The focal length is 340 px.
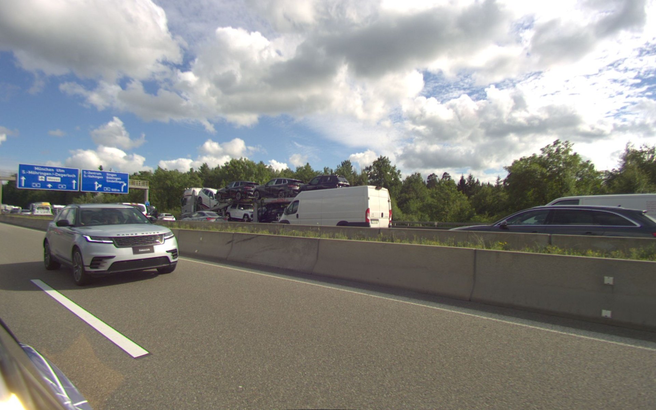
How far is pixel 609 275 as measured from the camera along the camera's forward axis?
4454 millimetres

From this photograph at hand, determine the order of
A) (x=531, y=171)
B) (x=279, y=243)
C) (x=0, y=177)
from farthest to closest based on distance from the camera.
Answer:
(x=0, y=177) > (x=531, y=171) > (x=279, y=243)

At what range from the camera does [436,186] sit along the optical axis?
42.3 m

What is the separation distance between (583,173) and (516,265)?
31042 mm

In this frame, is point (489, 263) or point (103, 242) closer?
point (489, 263)

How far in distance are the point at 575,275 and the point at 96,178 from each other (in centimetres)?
8125

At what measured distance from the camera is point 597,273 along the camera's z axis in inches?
180

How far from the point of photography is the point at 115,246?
8.90 meters

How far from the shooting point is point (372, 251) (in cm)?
683

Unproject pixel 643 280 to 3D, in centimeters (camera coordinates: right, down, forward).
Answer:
(398, 92, 424)

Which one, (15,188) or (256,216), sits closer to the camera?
(256,216)

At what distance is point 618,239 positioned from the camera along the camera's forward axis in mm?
5371

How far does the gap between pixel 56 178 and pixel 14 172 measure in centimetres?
591

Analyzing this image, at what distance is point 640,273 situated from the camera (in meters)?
4.22

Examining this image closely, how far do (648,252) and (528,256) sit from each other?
1724mm

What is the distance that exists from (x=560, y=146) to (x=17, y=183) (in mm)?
80260

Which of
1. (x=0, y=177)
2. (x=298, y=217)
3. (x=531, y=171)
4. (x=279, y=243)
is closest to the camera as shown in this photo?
(x=279, y=243)

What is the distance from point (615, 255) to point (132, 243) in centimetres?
1053

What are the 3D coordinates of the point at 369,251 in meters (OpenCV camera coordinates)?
(0.96, 0.95, 6.92)

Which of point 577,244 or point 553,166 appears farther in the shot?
point 553,166

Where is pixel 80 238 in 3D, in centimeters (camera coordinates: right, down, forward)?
(-608, 86, 853)

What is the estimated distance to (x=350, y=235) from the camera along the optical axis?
8.80 metres

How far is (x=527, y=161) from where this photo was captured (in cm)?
3403
